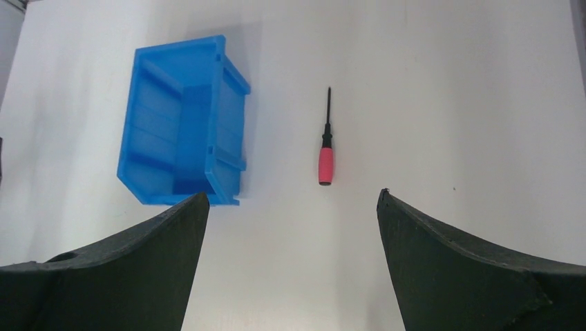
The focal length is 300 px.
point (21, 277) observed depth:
4.7 cm
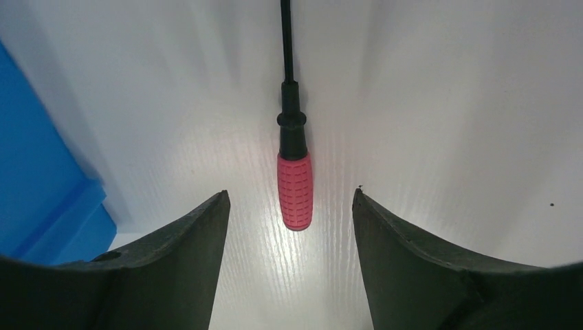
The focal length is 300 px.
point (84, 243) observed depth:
19.3 cm
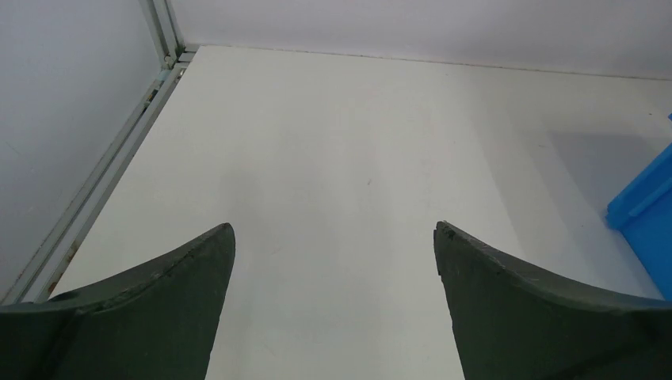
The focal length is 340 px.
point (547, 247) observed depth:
30.4 cm
